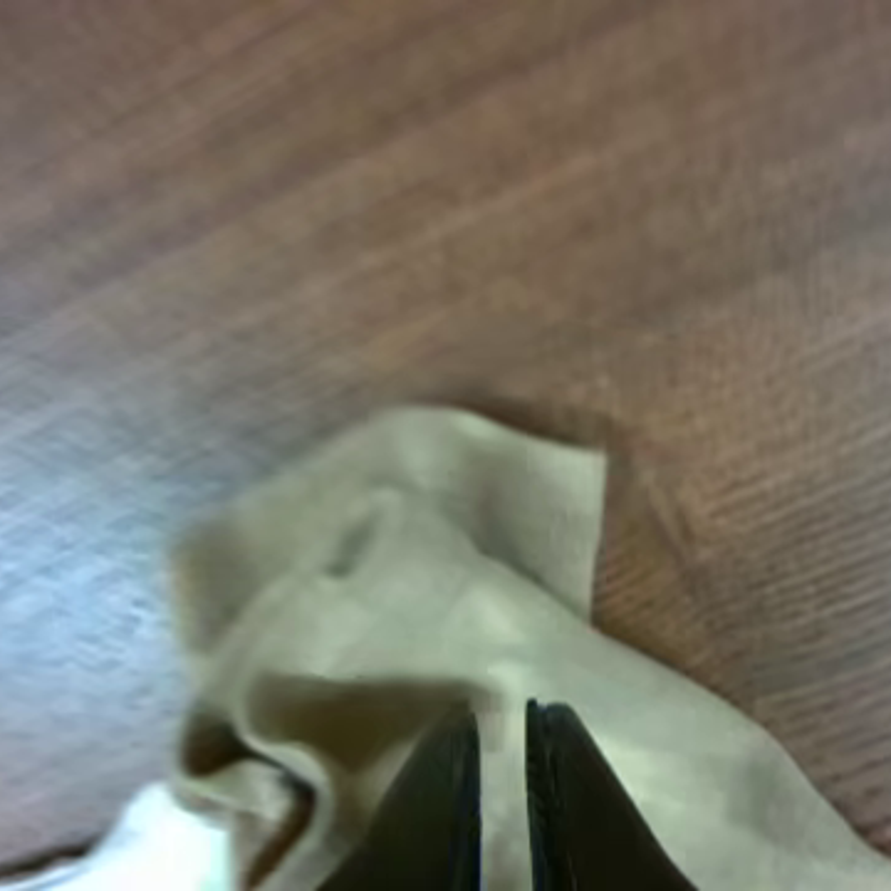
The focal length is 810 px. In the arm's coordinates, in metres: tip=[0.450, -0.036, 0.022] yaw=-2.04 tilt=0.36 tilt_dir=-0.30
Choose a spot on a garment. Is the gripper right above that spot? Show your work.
Garment: pixel (387, 580)
Spot straight below the gripper: (531, 655)
Gap right in the image ≈ -0.022 m
Gap up in the image ≈ 0.011 m
Image right, in the arm's axes = (cos(yaw), sin(yaw)) = (cos(-2.04), sin(-2.04)) = (-0.452, -0.892)
Image up, in the arm's axes = (-sin(yaw), cos(yaw)) = (0.892, -0.452)
Move = gap right · image right + gap up · image up = -0.022 · (-0.452, -0.892) + 0.011 · (0.892, -0.452) = (0.020, 0.015) m
New position = tip + move = (0.450, -0.036) + (0.020, 0.015) = (0.470, -0.021) m
Distance to move = √(0.020² + 0.015²) = 0.025 m
Lined up (within 0.02 m)? 0.025 ≥ 0.02, so no
